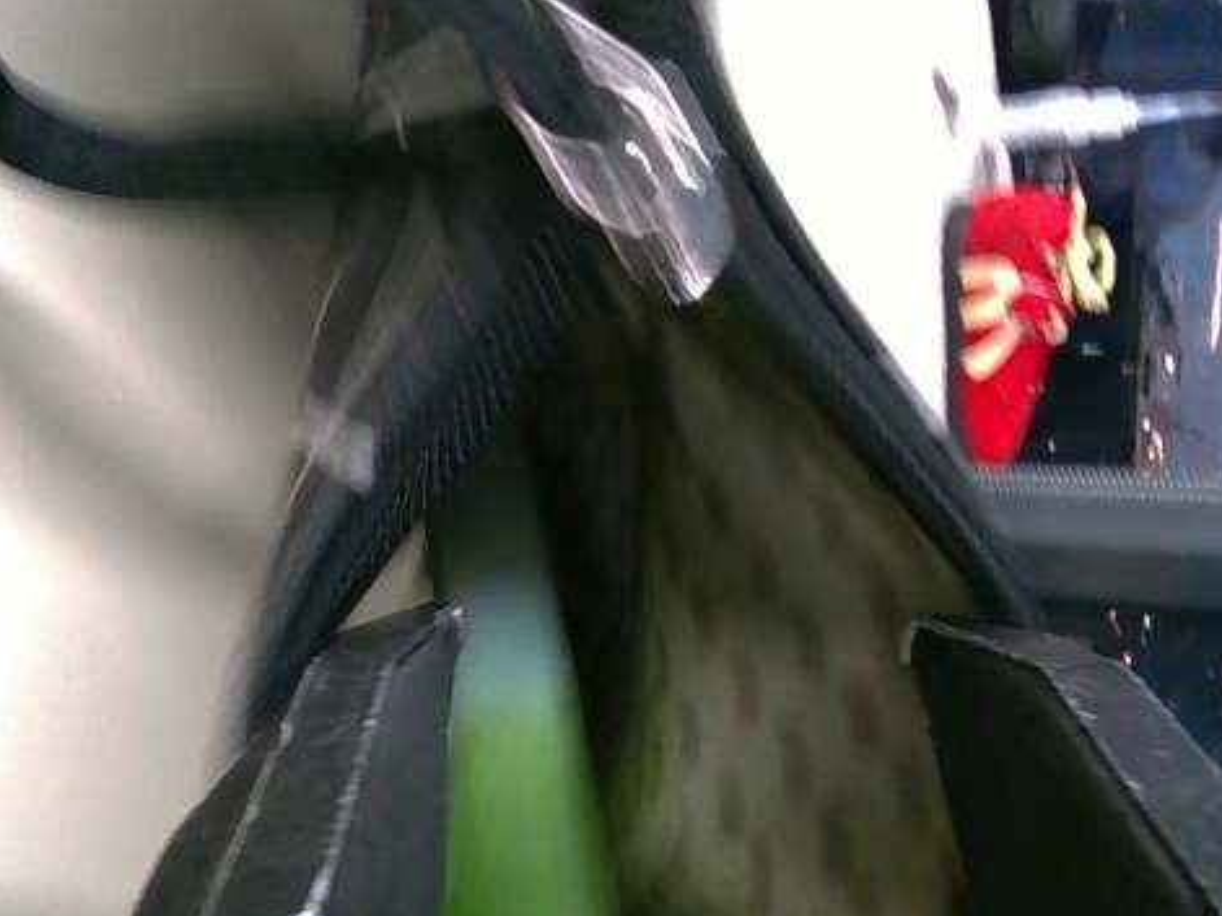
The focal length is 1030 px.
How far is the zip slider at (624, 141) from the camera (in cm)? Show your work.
Real size ~ 1.5 cm
Edges: (561, 198), (687, 86)
Size in the image = sqrt((687 - 561)**2 + (198 - 86)**2) = 169 px
Depth = focal length * real size / size in the image = 1030 * 1.5 / 169 = 9.1 cm
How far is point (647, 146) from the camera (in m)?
0.091
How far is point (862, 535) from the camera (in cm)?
11.1
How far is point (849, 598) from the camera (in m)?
0.115
